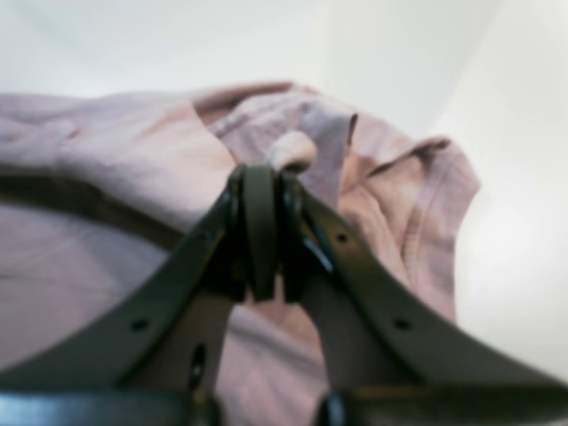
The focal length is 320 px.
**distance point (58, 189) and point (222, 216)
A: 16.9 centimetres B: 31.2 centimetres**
A

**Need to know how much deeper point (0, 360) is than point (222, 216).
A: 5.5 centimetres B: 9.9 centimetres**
B

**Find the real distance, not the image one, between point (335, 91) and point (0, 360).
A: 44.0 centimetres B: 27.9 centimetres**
B

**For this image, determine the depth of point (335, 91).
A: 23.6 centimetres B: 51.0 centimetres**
A

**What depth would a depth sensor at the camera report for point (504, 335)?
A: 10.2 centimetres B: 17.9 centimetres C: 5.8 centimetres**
B

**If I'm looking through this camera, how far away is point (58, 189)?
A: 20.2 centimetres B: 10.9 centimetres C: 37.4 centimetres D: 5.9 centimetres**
A

